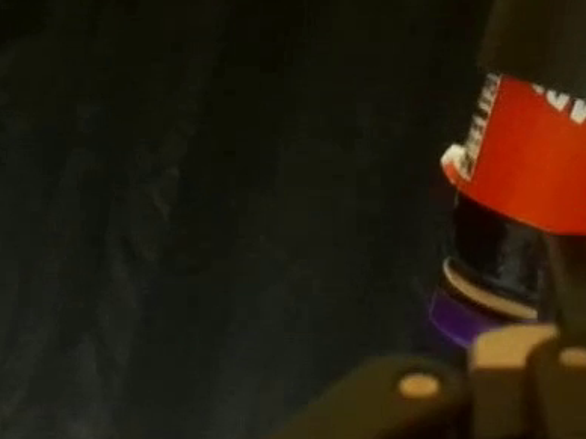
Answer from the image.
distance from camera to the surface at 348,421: 11.5cm
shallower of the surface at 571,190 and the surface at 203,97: the surface at 571,190
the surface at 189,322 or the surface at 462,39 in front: the surface at 462,39
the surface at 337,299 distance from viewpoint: 91.0cm
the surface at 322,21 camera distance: 88.6cm
